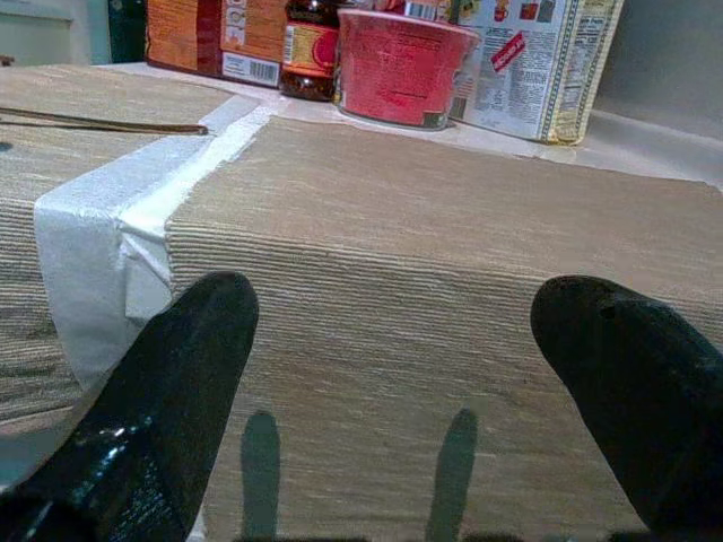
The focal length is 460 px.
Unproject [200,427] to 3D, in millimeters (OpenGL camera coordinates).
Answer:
(-25, -25, -71)

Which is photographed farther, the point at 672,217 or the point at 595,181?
the point at 595,181

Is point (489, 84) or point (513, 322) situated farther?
point (489, 84)

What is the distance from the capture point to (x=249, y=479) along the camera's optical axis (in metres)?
0.188

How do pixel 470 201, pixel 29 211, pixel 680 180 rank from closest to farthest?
1. pixel 29 211
2. pixel 470 201
3. pixel 680 180

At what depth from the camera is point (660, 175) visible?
36.2 centimetres

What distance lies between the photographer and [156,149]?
0.200 meters

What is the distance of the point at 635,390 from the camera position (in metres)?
0.071

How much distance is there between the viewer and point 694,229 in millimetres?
223

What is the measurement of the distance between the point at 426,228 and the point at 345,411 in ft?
0.236

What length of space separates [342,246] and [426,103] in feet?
0.957

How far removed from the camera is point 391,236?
151 mm

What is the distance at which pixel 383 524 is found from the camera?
0.666ft

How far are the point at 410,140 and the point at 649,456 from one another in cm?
28.1

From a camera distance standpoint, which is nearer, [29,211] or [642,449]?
[642,449]

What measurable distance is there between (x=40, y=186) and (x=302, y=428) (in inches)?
4.69

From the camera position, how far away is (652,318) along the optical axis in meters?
0.072

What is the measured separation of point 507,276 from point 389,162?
0.130 meters

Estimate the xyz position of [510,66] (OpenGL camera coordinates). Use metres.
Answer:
(0.146, 0.194, -0.442)

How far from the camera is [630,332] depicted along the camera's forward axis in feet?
0.238

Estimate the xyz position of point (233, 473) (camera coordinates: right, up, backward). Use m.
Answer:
(-0.052, -0.086, -0.187)

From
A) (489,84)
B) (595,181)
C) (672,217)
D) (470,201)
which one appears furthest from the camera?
(489,84)

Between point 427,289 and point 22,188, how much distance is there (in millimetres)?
128
